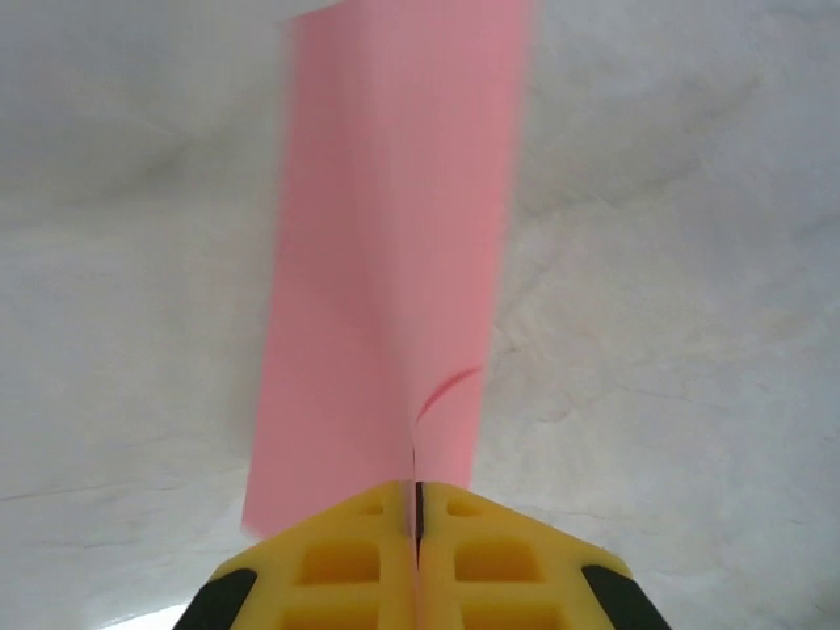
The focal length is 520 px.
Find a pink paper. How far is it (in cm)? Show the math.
Position in the image: (407, 84)
Edge pixels: (277, 254), (495, 277)
Size in pixels = √((495 - 277)² + (277 - 254)²) = 219 px
True size ≈ 12.2 cm
Distance = focal length · true size / size in pixels = 520 · 12.2 / 219 = 29.0 cm
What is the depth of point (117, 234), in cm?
22.2
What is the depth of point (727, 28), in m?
0.37
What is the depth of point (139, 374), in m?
0.22
